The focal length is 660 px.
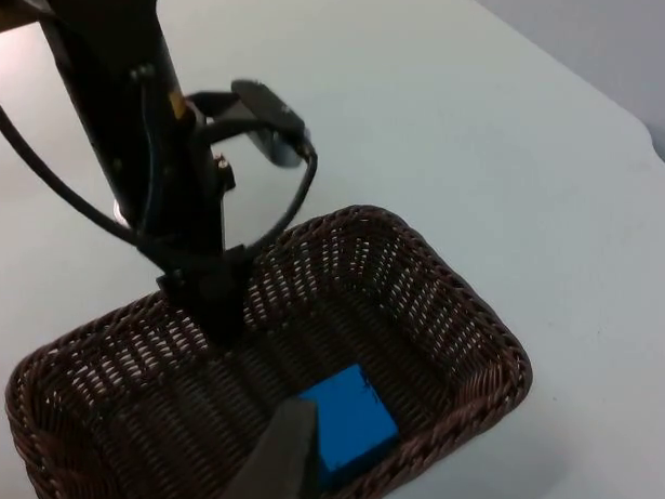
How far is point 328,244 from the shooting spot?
497 millimetres

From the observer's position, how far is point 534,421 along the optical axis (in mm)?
469

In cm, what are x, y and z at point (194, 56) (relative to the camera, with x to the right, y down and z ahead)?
(-14.8, -20.5, 71.1)

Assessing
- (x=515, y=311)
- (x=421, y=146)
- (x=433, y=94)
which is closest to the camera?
(x=515, y=311)

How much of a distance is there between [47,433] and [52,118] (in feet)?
1.18

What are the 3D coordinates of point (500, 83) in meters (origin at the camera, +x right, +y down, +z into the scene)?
(0.178, -0.176, 0.710)

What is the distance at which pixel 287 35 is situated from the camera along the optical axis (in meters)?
0.74

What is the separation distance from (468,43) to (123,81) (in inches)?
20.72

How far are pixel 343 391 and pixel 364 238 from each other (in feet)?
0.47

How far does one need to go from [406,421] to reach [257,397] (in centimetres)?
10.4

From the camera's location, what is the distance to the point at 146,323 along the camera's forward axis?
439 millimetres

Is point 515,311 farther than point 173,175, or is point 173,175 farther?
point 515,311

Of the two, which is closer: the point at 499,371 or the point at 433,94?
the point at 499,371

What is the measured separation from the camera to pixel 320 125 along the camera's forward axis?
654 mm

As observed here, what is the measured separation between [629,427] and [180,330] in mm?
325

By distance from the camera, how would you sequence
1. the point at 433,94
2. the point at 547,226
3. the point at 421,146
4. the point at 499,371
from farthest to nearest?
the point at 433,94
the point at 421,146
the point at 547,226
the point at 499,371

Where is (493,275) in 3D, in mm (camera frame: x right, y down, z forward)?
(134, 22, 549)

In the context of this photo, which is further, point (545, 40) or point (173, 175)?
point (545, 40)

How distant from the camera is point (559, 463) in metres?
0.45

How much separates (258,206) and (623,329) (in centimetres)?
31.6

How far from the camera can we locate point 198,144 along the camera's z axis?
35.0cm

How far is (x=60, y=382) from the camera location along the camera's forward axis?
42.1 cm

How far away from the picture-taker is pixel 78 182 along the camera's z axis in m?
0.59
